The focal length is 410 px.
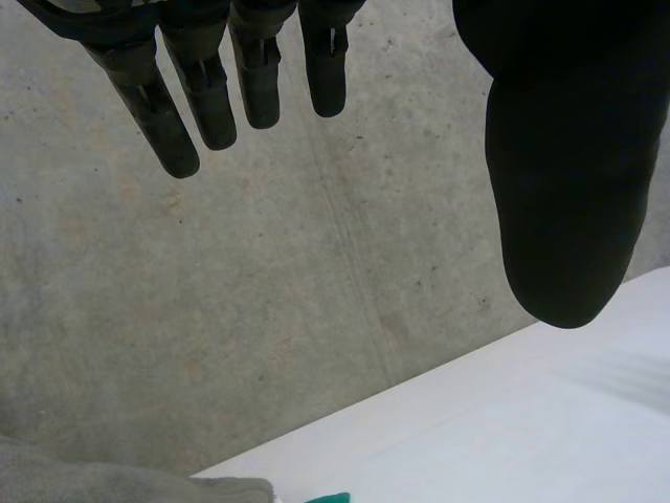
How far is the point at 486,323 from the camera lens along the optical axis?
0.758m

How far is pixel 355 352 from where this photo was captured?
27.39 inches

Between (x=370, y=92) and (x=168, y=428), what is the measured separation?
0.636m

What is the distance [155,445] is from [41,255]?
1.071 feet

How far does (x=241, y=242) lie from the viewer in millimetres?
652

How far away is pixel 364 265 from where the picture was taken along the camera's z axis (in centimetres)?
70.2

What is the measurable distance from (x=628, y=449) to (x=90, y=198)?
72.1 centimetres

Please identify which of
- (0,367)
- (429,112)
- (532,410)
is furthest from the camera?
(429,112)

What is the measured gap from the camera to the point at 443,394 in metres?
0.613

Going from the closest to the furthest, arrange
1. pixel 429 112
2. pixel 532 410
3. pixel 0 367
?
pixel 532 410
pixel 0 367
pixel 429 112

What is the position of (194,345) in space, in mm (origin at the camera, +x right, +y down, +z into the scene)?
(-219, 139, 633)

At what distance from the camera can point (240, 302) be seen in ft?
2.134

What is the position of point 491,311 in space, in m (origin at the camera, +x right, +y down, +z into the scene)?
(0.288, 0.105, 0.761)

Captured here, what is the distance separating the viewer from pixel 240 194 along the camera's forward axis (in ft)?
2.143

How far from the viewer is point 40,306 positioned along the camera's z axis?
1.912ft

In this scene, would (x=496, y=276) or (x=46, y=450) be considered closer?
(x=46, y=450)

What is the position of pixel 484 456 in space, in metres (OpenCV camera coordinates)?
(0.159, 0.216, 0.437)

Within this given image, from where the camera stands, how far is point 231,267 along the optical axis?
2.126ft

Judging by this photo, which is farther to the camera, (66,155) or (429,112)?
(429,112)

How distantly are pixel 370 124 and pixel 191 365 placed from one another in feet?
1.616

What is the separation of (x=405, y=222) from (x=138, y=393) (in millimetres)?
507

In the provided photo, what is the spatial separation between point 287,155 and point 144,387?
421 mm

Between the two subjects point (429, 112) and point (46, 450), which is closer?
point (46, 450)
